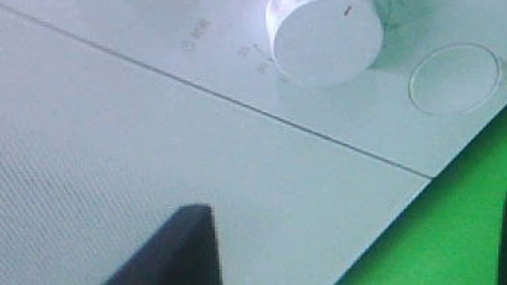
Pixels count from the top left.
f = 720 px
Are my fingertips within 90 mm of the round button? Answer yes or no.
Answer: no
